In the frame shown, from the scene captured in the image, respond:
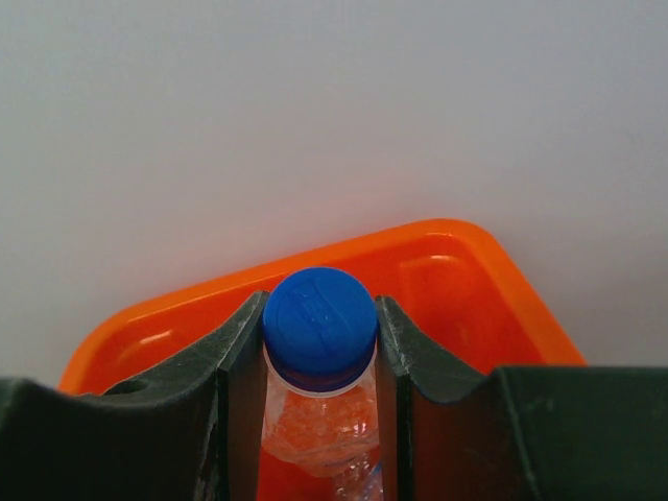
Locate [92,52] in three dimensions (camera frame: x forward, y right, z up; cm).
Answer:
(26.1, -13.9, 11.4)

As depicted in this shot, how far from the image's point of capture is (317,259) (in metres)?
0.331

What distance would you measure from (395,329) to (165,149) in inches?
9.50

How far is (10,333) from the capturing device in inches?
14.22

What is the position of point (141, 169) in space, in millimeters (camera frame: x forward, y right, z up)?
(302, -128, 54)

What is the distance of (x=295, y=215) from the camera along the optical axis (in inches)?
13.21

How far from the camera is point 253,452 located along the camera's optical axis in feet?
0.347

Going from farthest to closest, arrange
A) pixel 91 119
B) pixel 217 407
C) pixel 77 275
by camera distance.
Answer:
pixel 77 275, pixel 91 119, pixel 217 407

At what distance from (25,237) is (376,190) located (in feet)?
0.817

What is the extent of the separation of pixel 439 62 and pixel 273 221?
15.8 cm

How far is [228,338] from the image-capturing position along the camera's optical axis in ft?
0.335

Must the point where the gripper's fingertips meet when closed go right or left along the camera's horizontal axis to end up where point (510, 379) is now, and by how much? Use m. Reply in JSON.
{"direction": "right", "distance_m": 0.017}

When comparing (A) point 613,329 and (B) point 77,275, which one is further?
(A) point 613,329

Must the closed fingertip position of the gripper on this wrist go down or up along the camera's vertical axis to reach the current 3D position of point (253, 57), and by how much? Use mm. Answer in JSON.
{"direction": "up", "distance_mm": 134}

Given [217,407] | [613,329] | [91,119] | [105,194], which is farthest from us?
[613,329]

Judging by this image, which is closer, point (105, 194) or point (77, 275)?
point (105, 194)

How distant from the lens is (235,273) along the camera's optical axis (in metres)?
0.341

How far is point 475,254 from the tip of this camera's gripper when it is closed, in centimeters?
17.0

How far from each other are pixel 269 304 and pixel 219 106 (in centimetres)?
20.7

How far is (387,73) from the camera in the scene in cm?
28.8

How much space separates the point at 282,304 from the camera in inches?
4.56

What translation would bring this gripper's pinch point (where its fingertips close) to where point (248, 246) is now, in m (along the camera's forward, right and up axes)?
(0.195, -0.062, 0.021)

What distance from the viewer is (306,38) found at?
27.1cm

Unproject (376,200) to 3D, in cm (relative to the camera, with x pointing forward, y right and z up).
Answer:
(33.7, 3.2, 3.7)

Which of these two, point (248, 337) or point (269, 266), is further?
point (269, 266)

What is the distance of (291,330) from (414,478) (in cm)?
5.0

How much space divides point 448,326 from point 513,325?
0.107 m
